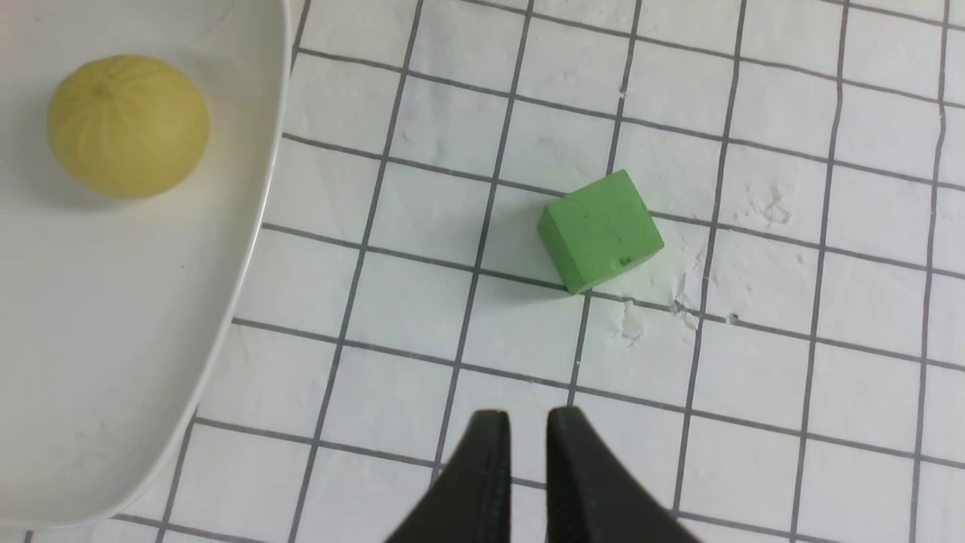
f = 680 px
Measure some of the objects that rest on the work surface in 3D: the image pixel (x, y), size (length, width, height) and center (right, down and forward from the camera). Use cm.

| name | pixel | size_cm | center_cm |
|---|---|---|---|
| green cube | [603, 229] | [3.7, 3.5, 3.6] | [4.4, -1.2, 27.2] |

